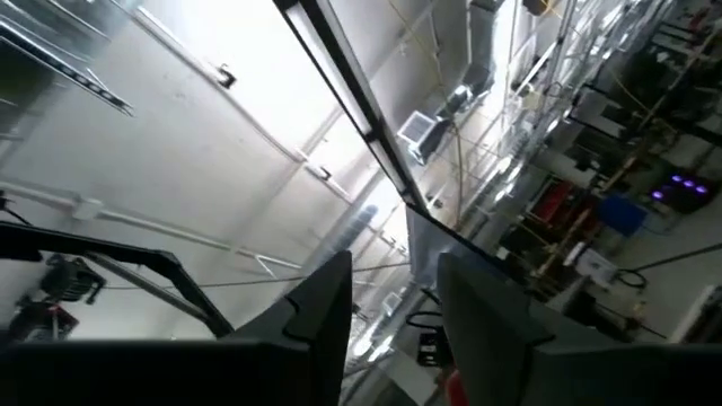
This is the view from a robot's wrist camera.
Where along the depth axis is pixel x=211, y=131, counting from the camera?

About 2.24 meters from the camera.

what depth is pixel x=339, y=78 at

The camera is 2.04 meters from pixel x=339, y=78.

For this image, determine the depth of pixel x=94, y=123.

That's 1.78 meters.

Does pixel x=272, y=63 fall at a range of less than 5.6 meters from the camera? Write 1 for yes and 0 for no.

1

